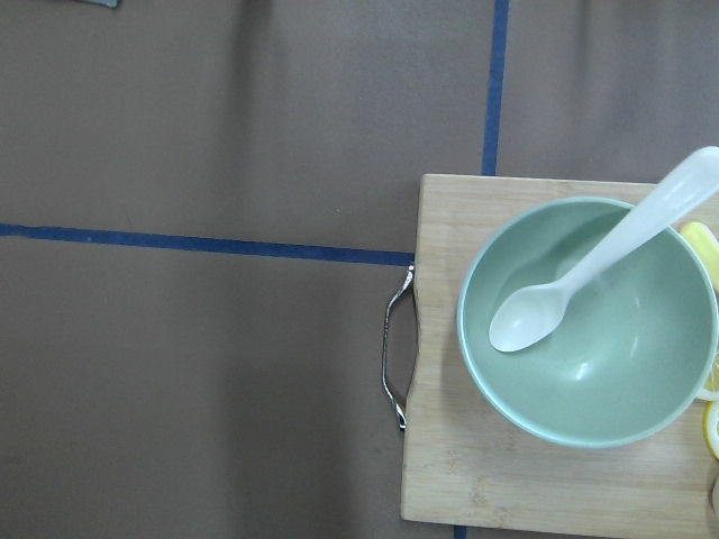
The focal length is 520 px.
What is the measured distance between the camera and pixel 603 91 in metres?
0.368

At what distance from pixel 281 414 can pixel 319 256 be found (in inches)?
4.63

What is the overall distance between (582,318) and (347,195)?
17.8cm

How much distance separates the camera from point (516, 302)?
1.041 feet

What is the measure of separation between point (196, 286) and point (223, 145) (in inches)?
4.17

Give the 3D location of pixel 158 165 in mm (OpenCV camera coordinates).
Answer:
(-149, -76, 384)

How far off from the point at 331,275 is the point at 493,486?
18.2cm

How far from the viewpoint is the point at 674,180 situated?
0.261m

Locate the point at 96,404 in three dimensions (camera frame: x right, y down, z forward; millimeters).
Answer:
(-195, 101, 383)

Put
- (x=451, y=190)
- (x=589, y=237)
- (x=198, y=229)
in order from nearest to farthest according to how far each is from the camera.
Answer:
(x=589, y=237) < (x=451, y=190) < (x=198, y=229)

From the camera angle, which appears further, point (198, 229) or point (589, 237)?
point (198, 229)

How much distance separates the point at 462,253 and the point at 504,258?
0.049 m

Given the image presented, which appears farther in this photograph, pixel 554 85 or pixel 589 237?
pixel 554 85

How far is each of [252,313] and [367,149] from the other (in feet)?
0.479

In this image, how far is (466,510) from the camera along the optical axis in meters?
0.351

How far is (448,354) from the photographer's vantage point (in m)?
0.355

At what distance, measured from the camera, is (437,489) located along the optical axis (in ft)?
1.158

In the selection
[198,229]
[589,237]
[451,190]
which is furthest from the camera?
[198,229]

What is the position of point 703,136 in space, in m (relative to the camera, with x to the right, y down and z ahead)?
(0.241, -0.092, 0.363)

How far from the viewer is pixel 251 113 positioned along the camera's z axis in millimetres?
382

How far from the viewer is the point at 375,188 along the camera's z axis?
0.376 meters

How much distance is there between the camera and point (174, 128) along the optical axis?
0.384m
